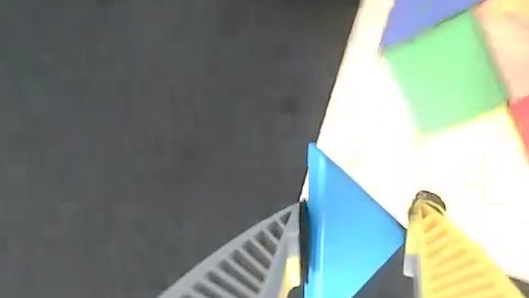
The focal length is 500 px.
After spinning the image half a turn, is the green square on the right-hand side?

no

To drag the green square toward the middle of the image, which side of it do you hold, left or right?

left

